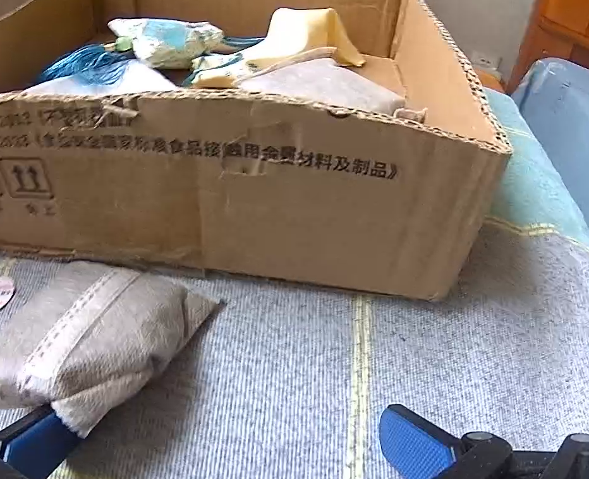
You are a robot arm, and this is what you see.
Given the spot at (529, 106) and the spot at (467, 339), return the one farther from the camera.
Answer: I think the spot at (529, 106).
does the spot at (468, 296) sit further than 40cm away from the lens
Answer: No
Tell me: the spot at (282, 263) or the spot at (104, 148), which is nearer the camera?
Answer: The spot at (104, 148) is nearer.
What is the depth separation between the spot at (411, 418) and the spot at (562, 127), the farther of the two?
Answer: The spot at (562, 127) is farther by 67.7cm.
Find the distance between the spot at (282, 263) and the spot at (411, 418).
Answer: About 7.7cm apart.
